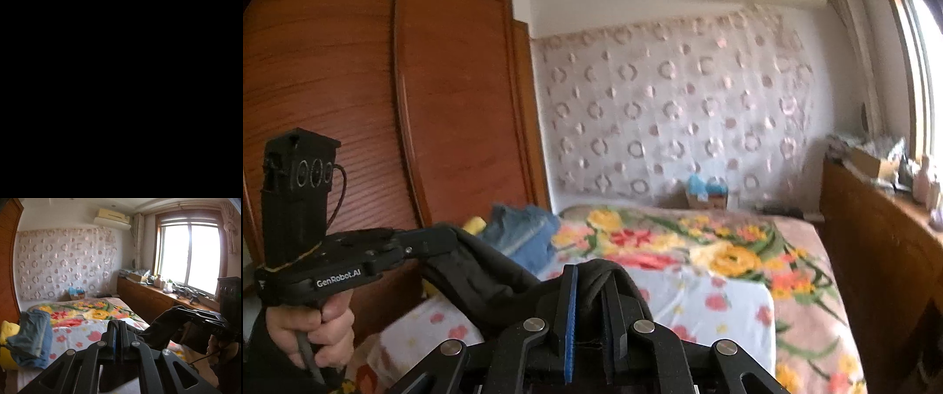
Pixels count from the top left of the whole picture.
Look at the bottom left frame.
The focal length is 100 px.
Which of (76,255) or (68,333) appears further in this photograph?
(76,255)

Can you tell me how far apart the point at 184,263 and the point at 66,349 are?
2000 millimetres

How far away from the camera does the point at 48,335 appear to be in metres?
0.31

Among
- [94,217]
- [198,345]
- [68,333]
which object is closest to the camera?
[68,333]

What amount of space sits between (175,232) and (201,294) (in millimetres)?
1307

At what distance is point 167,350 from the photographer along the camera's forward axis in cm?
6.5

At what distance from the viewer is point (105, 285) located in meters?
2.28

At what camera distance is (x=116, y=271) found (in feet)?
7.71

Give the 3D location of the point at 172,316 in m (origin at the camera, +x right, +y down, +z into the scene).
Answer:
(0.105, 0.040, 0.175)

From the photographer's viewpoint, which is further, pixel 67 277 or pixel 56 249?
pixel 67 277

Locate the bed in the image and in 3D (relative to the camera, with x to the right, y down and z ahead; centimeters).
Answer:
(81, 336), at (-19.7, 20.3, 44.1)

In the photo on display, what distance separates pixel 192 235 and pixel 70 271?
2.44 m

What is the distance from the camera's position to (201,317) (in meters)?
0.13

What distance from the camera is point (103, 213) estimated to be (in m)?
1.52

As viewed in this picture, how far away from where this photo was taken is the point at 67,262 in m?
1.70

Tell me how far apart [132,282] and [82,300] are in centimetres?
103.6

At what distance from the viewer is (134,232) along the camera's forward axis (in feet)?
6.53

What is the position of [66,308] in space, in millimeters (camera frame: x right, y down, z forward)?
(-732, 161, 1201)
